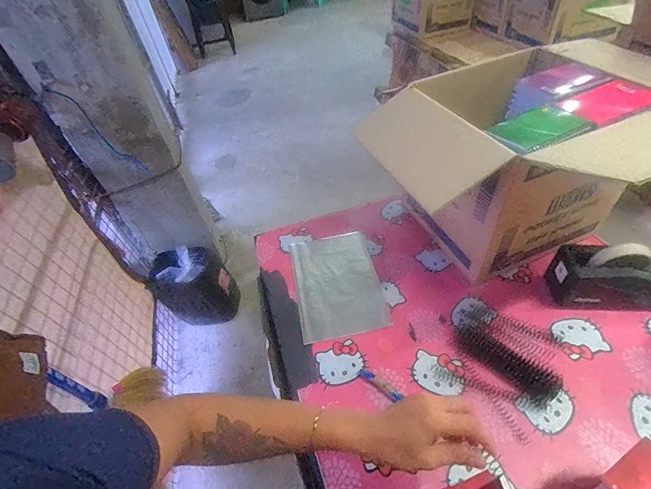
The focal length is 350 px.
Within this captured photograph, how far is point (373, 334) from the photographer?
0.636m

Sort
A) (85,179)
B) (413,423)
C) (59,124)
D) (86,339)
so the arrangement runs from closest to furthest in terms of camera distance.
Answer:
1. (413,423)
2. (86,339)
3. (59,124)
4. (85,179)

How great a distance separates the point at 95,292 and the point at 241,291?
2.505 feet

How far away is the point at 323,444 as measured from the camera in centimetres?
39.1

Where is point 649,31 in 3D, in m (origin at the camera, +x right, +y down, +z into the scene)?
(0.695, -0.457, 0.740)

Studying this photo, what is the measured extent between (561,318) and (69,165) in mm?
1643

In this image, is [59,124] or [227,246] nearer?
[59,124]

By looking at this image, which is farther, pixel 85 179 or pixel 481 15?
pixel 481 15

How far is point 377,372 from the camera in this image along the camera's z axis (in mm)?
590

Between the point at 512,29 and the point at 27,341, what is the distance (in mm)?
2661

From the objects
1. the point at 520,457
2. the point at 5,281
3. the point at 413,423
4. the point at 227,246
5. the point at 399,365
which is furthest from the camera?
the point at 227,246

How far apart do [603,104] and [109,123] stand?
144.7cm

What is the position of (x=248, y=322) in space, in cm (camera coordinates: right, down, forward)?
(-38.3, 38.7, 170.7)

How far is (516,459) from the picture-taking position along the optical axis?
1.593 ft

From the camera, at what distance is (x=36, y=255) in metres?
0.947

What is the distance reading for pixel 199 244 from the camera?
1.783m

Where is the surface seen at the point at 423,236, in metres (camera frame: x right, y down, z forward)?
(0.226, -0.019, 0.794)

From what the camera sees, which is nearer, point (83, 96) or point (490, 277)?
point (490, 277)

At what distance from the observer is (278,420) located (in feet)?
1.319

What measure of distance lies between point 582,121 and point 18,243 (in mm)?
1246

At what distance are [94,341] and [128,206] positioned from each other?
648 millimetres

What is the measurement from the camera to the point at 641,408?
0.514 metres

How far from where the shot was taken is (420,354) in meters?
0.601
